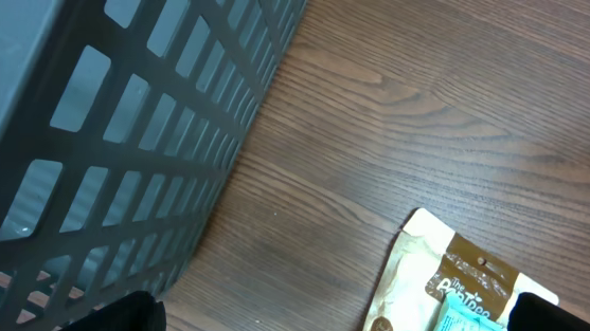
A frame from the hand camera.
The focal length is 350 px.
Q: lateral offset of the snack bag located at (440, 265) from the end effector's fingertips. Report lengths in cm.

right: 10.4 cm

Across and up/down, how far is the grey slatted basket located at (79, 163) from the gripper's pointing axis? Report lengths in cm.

left: 8.7 cm, up: 2.8 cm

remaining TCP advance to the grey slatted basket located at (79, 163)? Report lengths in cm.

4.3 cm

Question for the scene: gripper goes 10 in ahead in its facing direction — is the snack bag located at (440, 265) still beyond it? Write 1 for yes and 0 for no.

0

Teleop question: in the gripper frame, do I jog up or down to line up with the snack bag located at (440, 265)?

down

